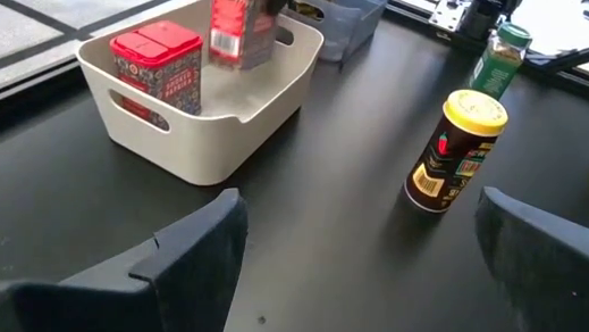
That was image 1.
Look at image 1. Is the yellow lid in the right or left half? Right.
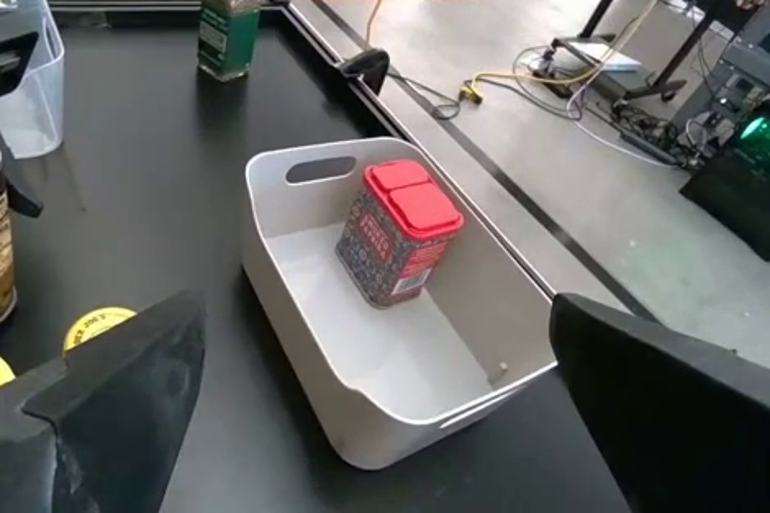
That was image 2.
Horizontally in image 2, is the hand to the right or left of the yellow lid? Right.
